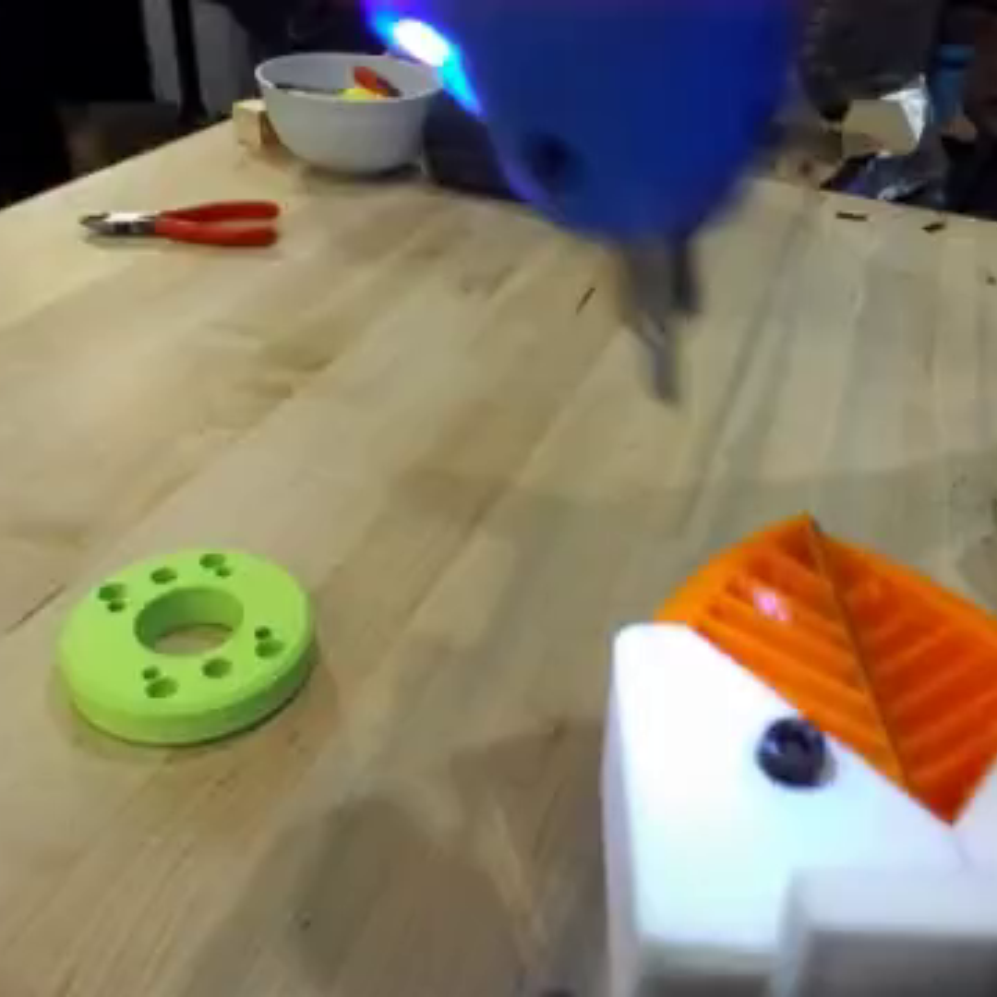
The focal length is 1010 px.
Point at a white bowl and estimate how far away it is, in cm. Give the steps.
Position in the image: (350, 109)
Opposite edges: (264, 113), (427, 113)
Apparent span = 427 - 264 = 163 px
Physical span ≈ 13.0 cm
Distance from the camera = focal length · physical span / apparent span = 1010 · 13.0 / 163 = 80.6 cm
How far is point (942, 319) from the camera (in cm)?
70.7
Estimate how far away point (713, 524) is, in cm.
48.3
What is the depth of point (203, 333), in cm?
59.7
